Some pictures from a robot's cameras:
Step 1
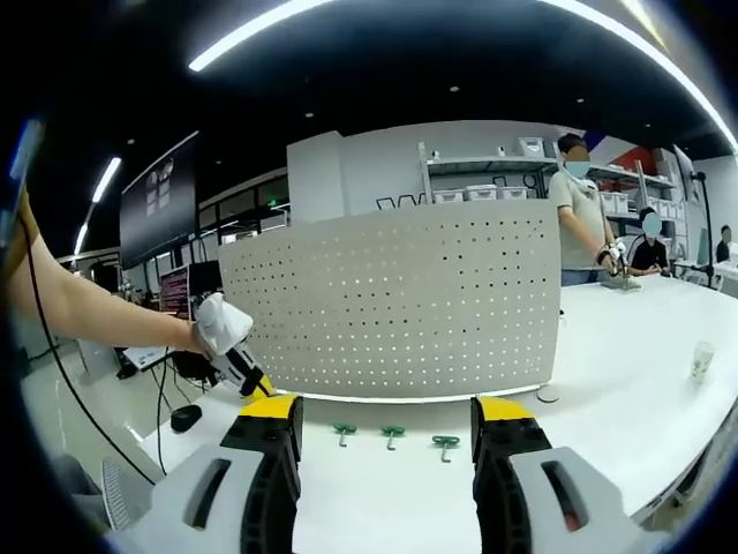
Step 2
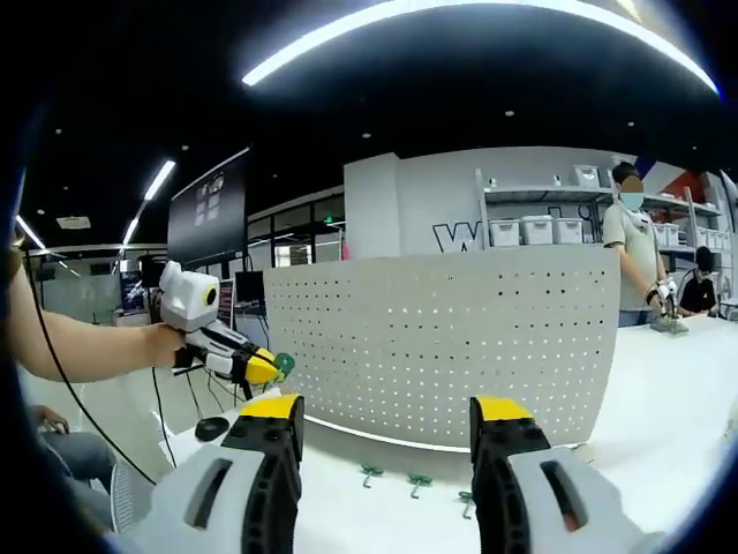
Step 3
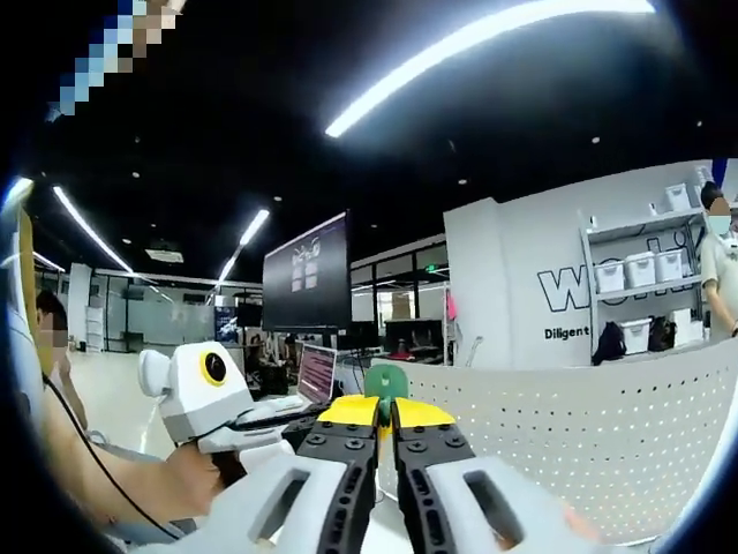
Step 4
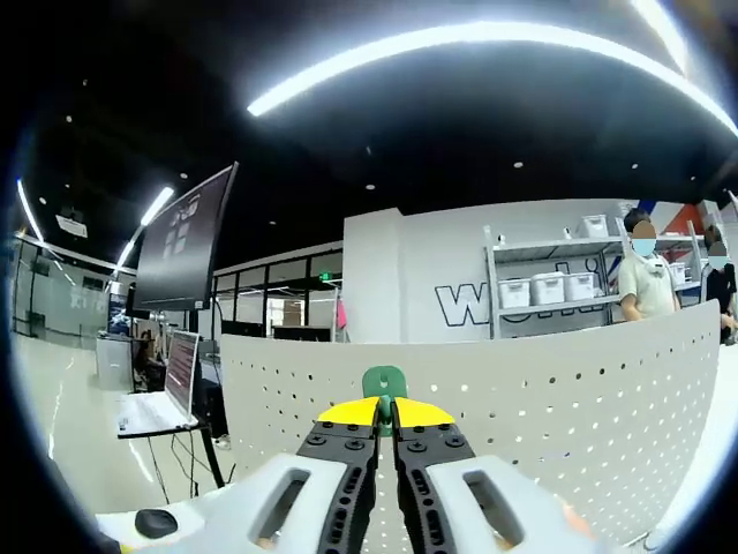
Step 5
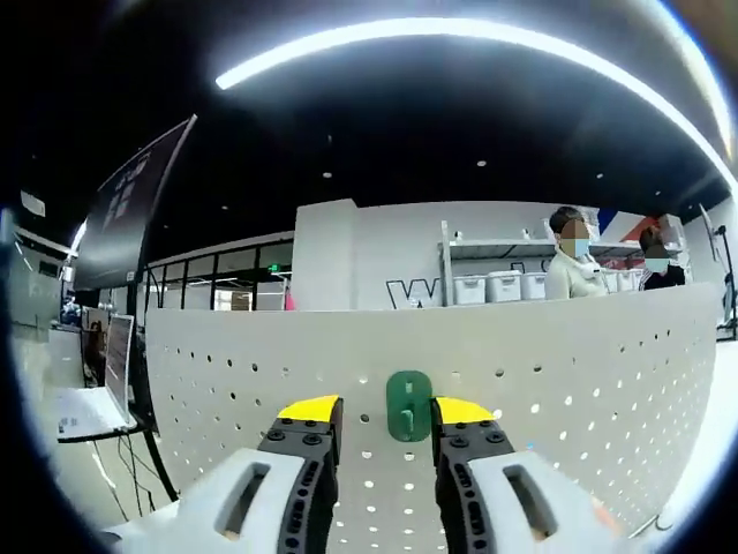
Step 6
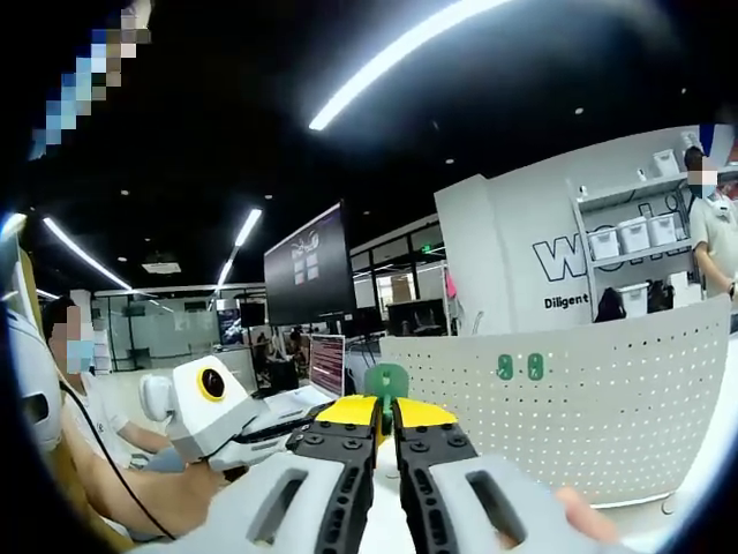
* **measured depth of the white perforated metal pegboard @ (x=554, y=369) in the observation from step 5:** 11.0 centimeters
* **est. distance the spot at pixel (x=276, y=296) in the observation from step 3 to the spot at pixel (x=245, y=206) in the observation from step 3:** 251.6 centimeters
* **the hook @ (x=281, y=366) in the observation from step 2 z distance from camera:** 26.3 centimeters
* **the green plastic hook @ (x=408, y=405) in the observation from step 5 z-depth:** 11.7 centimeters
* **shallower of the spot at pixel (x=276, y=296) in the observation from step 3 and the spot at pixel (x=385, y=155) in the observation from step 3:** the spot at pixel (x=276, y=296) in the observation from step 3
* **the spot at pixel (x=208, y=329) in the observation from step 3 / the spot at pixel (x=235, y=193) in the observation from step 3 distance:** 405.7 centimeters
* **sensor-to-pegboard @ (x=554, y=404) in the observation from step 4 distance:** 14.5 centimeters
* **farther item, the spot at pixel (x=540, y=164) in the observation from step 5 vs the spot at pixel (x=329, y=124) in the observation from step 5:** the spot at pixel (x=540, y=164) in the observation from step 5
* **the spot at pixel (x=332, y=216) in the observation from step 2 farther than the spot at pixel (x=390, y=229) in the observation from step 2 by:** 112.2 centimeters
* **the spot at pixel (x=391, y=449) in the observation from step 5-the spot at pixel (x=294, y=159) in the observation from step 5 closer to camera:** the spot at pixel (x=391, y=449) in the observation from step 5
